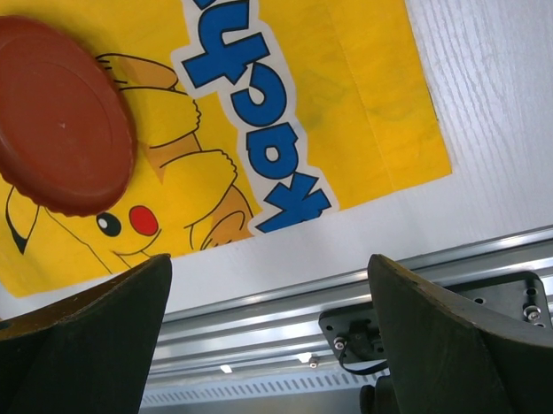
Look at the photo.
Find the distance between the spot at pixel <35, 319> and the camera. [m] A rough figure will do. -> 0.08 meters
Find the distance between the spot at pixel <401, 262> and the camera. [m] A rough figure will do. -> 0.31 meters
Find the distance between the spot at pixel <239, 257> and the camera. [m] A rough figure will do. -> 0.35 meters
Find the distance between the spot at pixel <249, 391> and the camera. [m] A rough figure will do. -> 0.44 meters
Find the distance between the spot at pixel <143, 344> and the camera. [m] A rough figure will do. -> 0.12 meters
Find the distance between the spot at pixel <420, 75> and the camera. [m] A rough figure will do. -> 0.24 meters
